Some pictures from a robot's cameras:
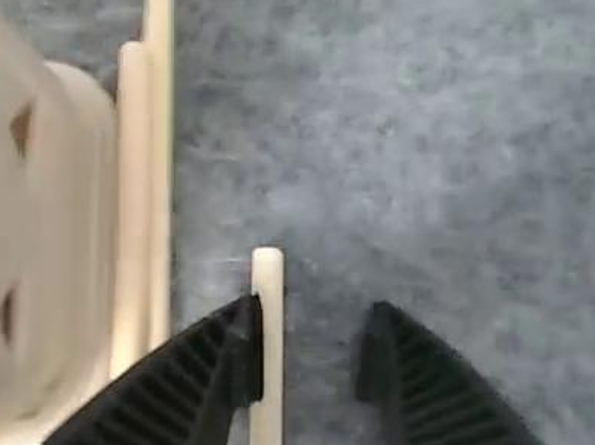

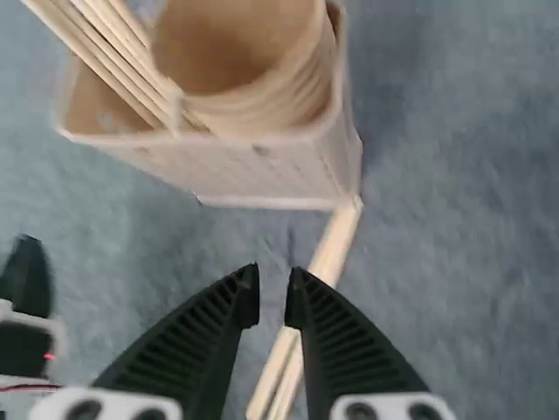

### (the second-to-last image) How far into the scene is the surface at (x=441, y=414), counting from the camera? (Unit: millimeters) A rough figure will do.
98

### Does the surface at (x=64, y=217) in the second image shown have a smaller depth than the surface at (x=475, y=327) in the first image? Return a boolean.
False

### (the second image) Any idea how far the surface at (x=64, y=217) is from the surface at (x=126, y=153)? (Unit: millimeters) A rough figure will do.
215

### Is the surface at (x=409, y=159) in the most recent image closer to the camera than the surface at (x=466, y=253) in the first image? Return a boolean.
False

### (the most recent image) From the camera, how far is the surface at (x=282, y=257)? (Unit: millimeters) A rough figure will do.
333

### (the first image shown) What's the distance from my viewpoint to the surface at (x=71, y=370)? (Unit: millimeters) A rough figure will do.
117

